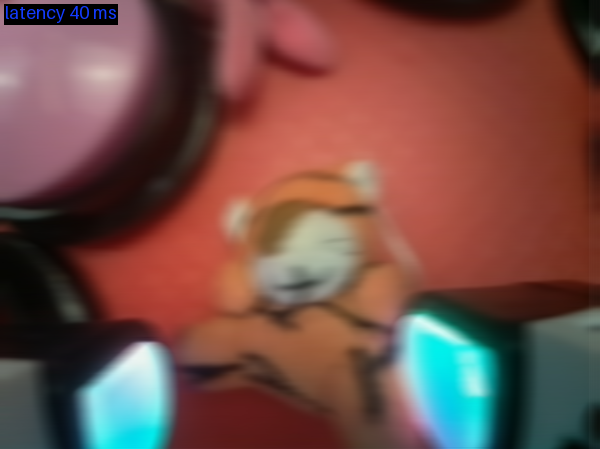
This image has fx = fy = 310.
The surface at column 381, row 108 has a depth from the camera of 94 mm.
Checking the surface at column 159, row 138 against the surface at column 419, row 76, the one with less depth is the surface at column 159, row 138.
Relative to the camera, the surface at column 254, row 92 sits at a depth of 97 mm.
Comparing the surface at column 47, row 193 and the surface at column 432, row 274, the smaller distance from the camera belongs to the surface at column 47, row 193.
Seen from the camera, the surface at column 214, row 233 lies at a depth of 92 mm.
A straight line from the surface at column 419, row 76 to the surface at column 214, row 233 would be 81 mm long.
